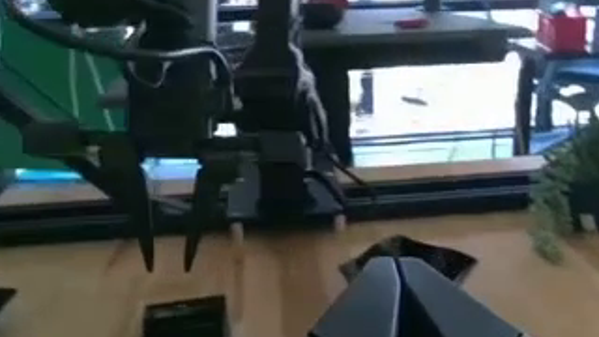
depth reading for pixel (528, 62) ... 97.8 inches.
closer to viewer pixel (341, 276) vs pixel (165, 336) ... Pixel (165, 336).
pixel (229, 148) depth from viewpoint ... 17.1 inches.
3D dist pixel (528, 62) to pixel (341, 276) ... 87.3 inches.
closer to viewer pixel (165, 186) vs pixel (444, 105) ... Pixel (165, 186).
